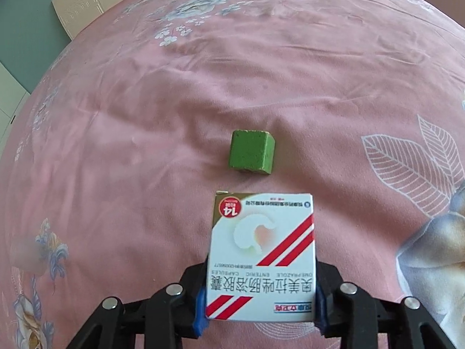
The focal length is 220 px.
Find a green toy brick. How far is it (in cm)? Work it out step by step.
Location: (251, 147)
Endpoints: (249, 170), (254, 130)
Span in pixels = √((254 − 249)² + (170 − 130)²) = 40 px
Real span ≈ 3.1 cm
Depth = focal length × real span ÷ span in pixels = 220 × 3.1 ÷ 40 = 17.1 cm
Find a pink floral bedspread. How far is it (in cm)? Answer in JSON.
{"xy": [419, 147], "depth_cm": 15.7}
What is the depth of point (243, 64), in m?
0.234
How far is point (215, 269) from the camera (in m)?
0.083
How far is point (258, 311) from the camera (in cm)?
7.6
